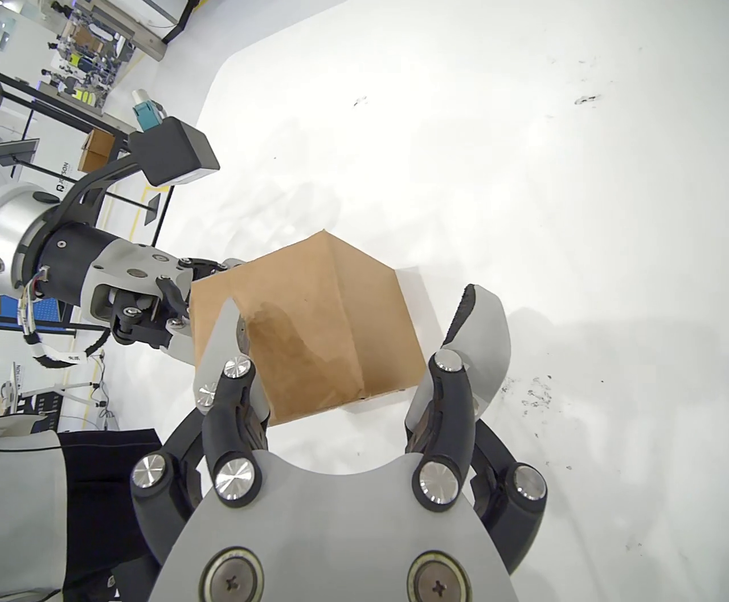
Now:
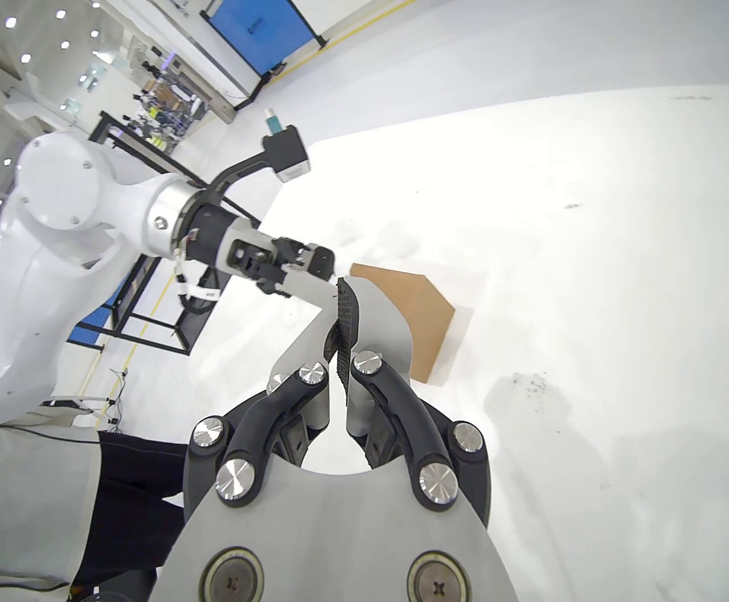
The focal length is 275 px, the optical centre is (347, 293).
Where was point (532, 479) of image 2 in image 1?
hidden
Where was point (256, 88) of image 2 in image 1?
[183, 12]
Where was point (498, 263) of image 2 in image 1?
[476, 206]
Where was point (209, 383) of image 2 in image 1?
[149, 381]
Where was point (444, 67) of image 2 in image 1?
out of view
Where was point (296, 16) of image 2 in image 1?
out of view
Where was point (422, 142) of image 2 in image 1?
[362, 35]
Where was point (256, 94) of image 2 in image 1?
[185, 20]
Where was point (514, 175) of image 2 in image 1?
[495, 64]
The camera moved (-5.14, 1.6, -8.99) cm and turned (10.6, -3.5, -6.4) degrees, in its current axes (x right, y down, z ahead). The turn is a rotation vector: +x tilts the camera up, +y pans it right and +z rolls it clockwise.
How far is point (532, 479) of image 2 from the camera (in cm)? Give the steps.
Same point in image 1: hidden, so can't triangulate
Depth ≈ 18.8 cm
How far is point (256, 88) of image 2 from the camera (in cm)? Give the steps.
Same point in image 1: (183, 12)
Lens distortion: too large to triangulate
Depth ≈ 359.5 cm
